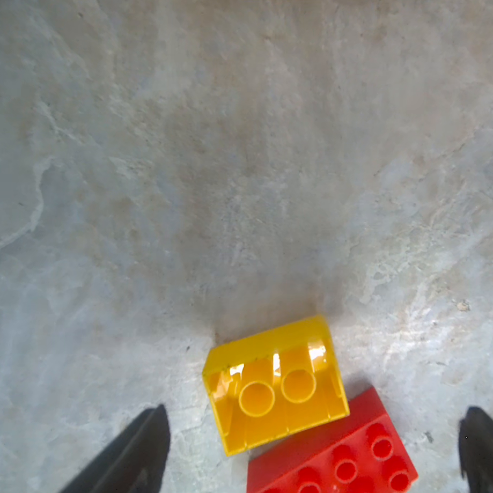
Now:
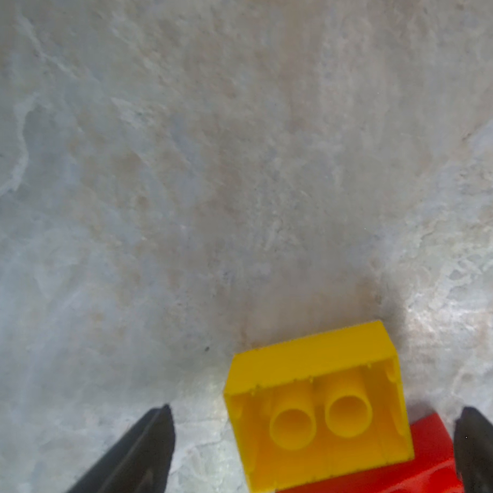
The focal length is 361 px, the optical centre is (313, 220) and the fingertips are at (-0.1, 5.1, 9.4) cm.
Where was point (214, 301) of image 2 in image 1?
[193, 308]
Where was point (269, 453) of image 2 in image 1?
[240, 421]
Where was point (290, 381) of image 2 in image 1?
[252, 360]
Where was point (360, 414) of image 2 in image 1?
[307, 384]
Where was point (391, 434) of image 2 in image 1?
[331, 397]
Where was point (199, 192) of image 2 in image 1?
[178, 224]
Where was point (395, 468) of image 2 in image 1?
[336, 424]
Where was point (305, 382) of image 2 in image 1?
[264, 360]
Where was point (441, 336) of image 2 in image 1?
[371, 324]
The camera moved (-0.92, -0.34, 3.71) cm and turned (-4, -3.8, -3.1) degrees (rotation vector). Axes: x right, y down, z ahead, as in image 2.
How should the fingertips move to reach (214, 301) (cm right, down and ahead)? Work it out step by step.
Match in image 1: (193, 308)
Lens distortion: small, but non-square pixels can throw off triangulation
Depth by eye: about 11.6 cm
Right of the camera: about -3.2 cm
Down from the camera: about 2.4 cm
From the fingertips = (right, down, depth) - fingertips = (-3.2, 2.4, 11.6) - (-0.1, 5.1, 9.4) = (-3.1, -2.7, 2.2) cm
Between the fingers? no
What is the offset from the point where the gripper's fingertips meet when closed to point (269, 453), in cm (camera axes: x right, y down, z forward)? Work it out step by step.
Match in image 1: (240, 421)
Lens distortion: small
With the camera's turn undone = (240, 421) rotated by (4, 3.8, 3.1) degrees = (257, 384)
Parallax in y = 384 - 453 = -69 px
Pixels from centre = 384 - 220 = 164 px
Depth = (focal length * move down - pixels from centre * move ahead) / parallax = (361 * (-0.34) - 164 * 3.71) / (-69) = (-122.74 - 608.44) / (-69) = -731.18 / (-69) = 10.6 cm
Right of the camera: about -1.3 cm
Down from the camera: about 6.4 cm
From the fingertips = (right, down, depth) - fingertips = (-1.3, 6.4, 10.6) - (-0.1, 5.1, 9.4) = (-1.2, 1.3, 1.2) cm
Between the fingers? maybe
